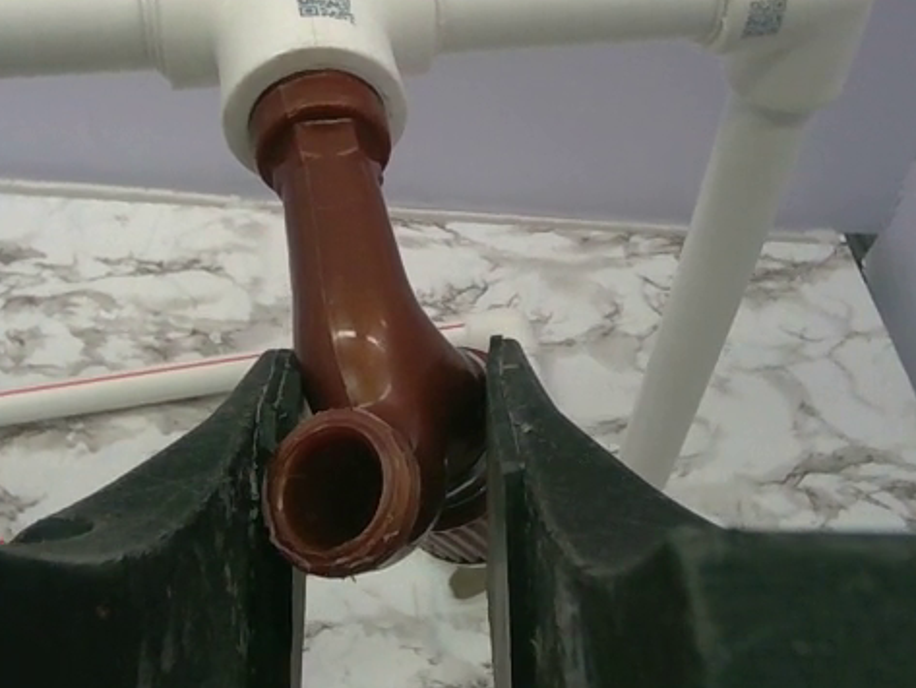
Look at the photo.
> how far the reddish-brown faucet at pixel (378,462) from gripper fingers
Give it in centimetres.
5.8 centimetres, roughly.
